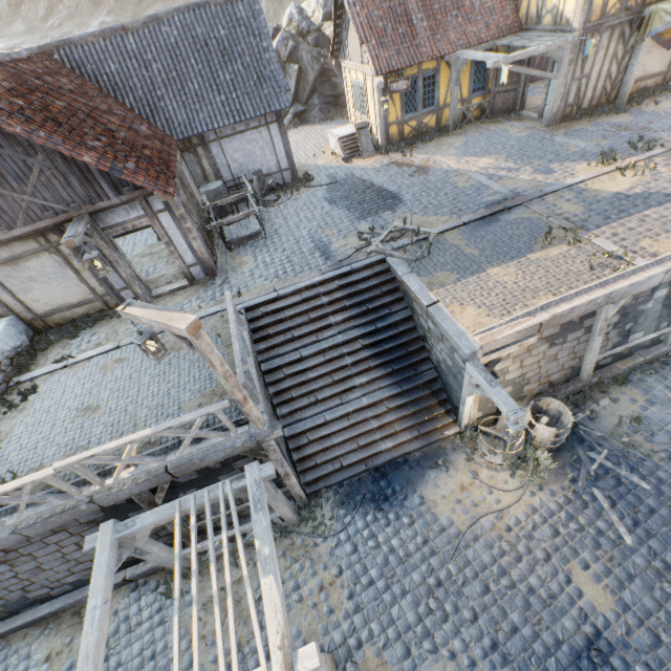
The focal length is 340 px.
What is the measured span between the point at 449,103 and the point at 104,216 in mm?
14727

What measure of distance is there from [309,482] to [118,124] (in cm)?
1145

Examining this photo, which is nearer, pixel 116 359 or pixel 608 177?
pixel 116 359

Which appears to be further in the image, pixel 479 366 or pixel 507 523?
pixel 507 523

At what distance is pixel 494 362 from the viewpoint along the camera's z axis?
7.64 meters

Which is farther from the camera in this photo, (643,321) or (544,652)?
(643,321)

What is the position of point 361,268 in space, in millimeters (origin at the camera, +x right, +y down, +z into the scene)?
(754, -1953, 9844)

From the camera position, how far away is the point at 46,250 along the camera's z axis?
879 centimetres

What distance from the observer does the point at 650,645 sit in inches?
237

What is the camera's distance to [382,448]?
9.00 m

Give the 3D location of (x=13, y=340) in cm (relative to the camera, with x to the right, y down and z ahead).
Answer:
(-899, 13, 936)

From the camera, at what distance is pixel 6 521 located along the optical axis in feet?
20.1

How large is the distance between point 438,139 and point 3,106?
582 inches

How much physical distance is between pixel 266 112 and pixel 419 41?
22.6 ft

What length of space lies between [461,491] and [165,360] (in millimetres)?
8141

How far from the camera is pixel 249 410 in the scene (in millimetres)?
6117

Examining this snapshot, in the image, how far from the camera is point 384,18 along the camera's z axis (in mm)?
13023

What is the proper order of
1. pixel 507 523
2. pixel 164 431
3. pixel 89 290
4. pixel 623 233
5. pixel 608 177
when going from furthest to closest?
pixel 608 177
pixel 89 290
pixel 623 233
pixel 507 523
pixel 164 431

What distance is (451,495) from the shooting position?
8242 mm

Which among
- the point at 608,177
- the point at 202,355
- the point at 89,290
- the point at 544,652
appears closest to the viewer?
the point at 202,355

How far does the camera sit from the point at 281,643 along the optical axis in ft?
15.0

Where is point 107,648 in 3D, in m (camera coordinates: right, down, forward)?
(-5.05, 6.93, 7.43)

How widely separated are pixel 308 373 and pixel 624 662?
8.23 metres
